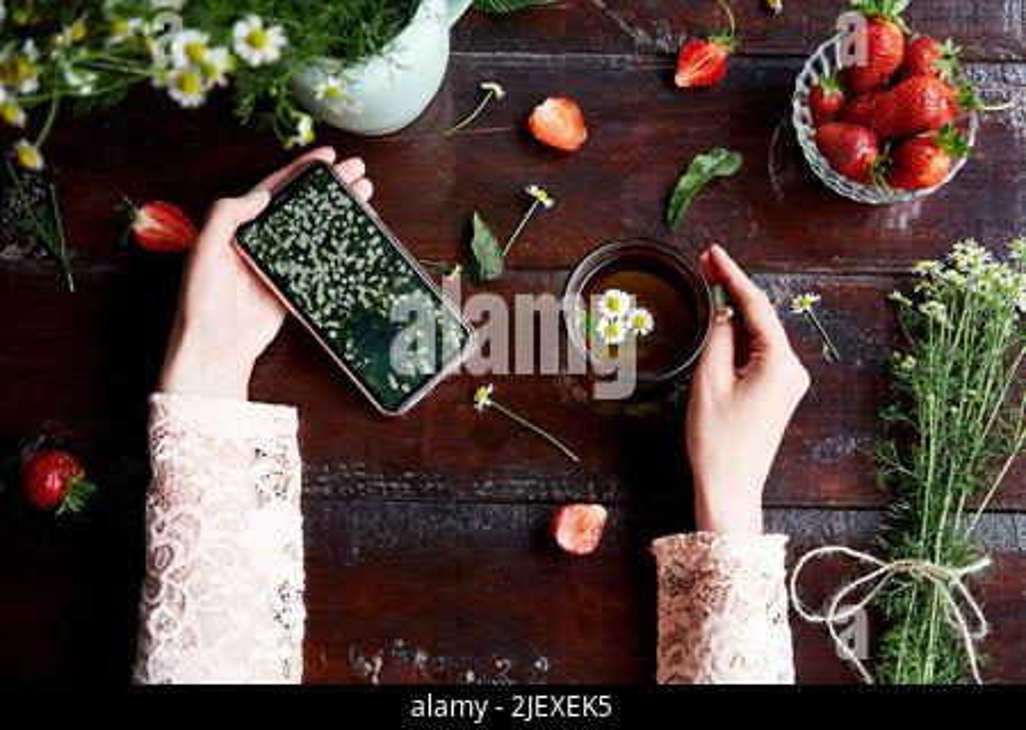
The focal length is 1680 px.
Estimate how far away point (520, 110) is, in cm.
103.1
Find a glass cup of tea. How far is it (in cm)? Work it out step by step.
Position in the image: (648, 293)
Edge pixels: (571, 274), (705, 341)
Size in the image = sqrt((705 - 571)^2 + (341 - 274)^2) = 150 px
Physical size: about 8.9 cm
Distance from the camera = focal length * physical size / size in the image = 1680 * 8.9 / 150 = 99.7 cm
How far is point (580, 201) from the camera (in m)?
1.03
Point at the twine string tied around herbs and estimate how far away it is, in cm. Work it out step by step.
Position in the image: (878, 582)
Edge pixels: (792, 587), (981, 610)
Size in the image = sqrt((981 - 792)^2 + (610 - 587)^2) = 190 px
Physical size: about 11.3 cm
Distance from the camera = focal length * physical size / size in the image = 1680 * 11.3 / 190 = 99.9 cm
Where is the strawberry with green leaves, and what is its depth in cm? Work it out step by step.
Position in the image: (917, 108)
Edge pixels: (867, 122), (972, 92)
Size in the image = sqrt((972 - 867)^2 + (122 - 92)^2) = 109 px
Physical size: about 6.1 cm
Distance from the camera = focal length * physical size / size in the image = 1680 * 6.1 / 109 = 94.0 cm
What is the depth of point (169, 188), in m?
1.03
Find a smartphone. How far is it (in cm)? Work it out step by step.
Position in the image: (356, 288)
Edge pixels: (272, 192), (436, 384)
Size in the image = sqrt((436 - 272)^2 + (384 - 192)^2) = 253 px
Physical size: about 15.0 cm
Distance from the camera = focal length * physical size / size in the image = 1680 * 15.0 / 253 = 99.6 cm
